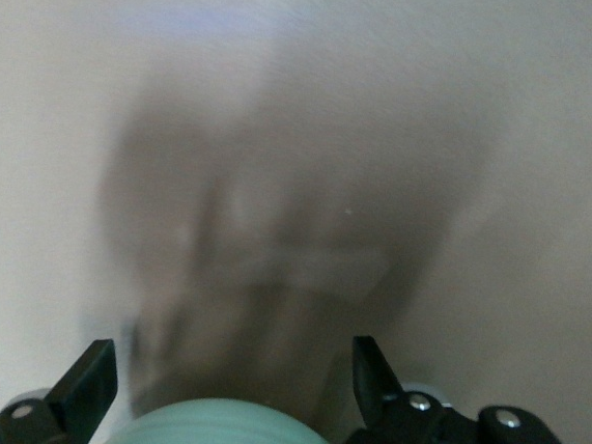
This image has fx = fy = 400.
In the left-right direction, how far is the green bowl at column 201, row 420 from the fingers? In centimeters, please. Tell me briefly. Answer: Probably 1.2 cm left.
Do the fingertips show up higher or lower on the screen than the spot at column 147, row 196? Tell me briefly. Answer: The fingertips are lower in the image.
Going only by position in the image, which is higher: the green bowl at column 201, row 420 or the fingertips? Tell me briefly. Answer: The fingertips are higher in the image.
